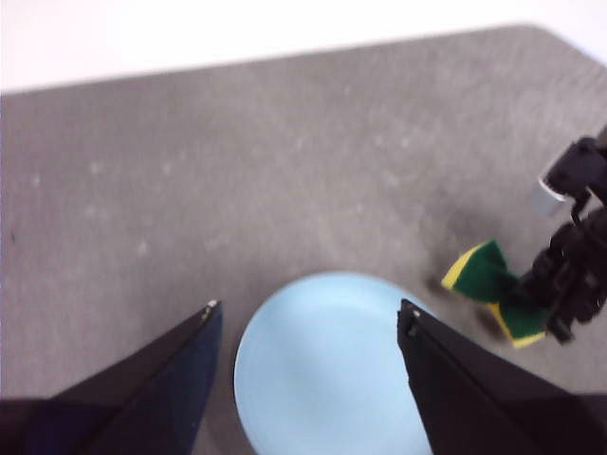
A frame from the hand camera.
fingertip move to the plate at (321, 388)	Right by 0.009 metres, then down by 0.196 metres, then forward by 0.195 metres.
